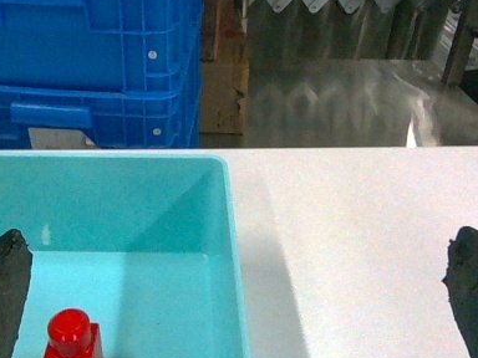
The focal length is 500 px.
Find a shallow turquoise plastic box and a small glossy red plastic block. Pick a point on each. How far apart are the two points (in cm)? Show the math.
Shallow turquoise plastic box: pixel (131, 233), depth ≈ 43.4 cm
Small glossy red plastic block: pixel (72, 357), depth ≈ 31.2 cm
Offset across the image ≈ 5.5 cm
Depth offset = 43.4 − 31.2 = 12.2 cm
Straight-line distance = √(offset across the image² + depth offset²) = √(5.5² + 12.2²) = 13.4 cm
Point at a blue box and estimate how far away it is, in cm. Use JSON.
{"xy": [56, 25], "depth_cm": 59.6}
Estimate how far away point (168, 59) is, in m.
0.610
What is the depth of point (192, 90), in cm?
81.0
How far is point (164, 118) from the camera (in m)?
0.639
